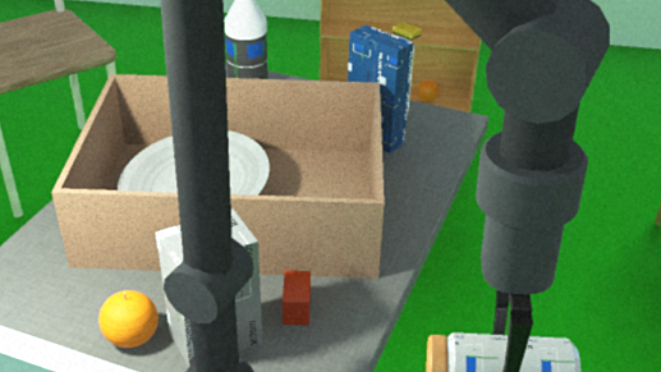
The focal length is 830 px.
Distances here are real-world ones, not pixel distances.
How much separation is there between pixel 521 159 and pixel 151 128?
849 mm

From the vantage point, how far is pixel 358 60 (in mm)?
1264

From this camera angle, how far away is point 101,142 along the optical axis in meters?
1.177

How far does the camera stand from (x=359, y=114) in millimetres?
1263

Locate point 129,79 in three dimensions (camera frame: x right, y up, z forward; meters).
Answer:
(-0.298, 0.157, 1.240)

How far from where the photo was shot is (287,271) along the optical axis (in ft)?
3.326

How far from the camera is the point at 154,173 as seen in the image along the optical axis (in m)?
1.201

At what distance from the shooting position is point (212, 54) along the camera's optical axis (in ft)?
2.087

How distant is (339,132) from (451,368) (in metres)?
0.669

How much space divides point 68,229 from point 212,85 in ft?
1.535

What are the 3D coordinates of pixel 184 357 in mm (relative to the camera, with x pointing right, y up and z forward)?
(-166, -195, 940)

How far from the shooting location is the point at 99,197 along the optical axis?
1.003 metres

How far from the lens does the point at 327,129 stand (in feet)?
4.201

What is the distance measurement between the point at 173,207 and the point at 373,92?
37.4cm

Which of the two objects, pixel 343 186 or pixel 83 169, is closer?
pixel 83 169
